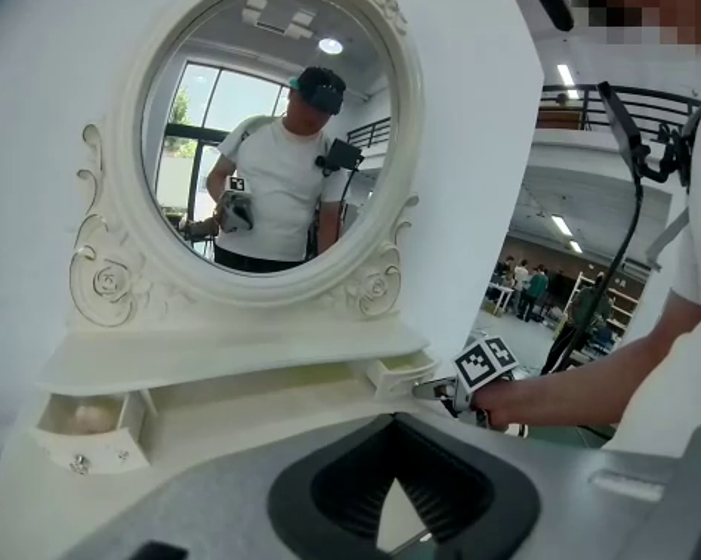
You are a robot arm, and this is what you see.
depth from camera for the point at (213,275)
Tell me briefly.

I'd estimate 36 centimetres.

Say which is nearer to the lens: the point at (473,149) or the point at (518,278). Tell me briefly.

The nearer one is the point at (473,149).

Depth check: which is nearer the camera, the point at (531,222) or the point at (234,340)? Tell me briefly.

Should be the point at (234,340).

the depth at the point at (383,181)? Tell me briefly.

Approximately 47 centimetres.

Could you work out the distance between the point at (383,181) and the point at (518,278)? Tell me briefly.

Roughly 543 centimetres.

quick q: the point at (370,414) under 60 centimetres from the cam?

Yes

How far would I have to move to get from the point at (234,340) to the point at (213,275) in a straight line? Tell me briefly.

It comes to 12 centimetres.

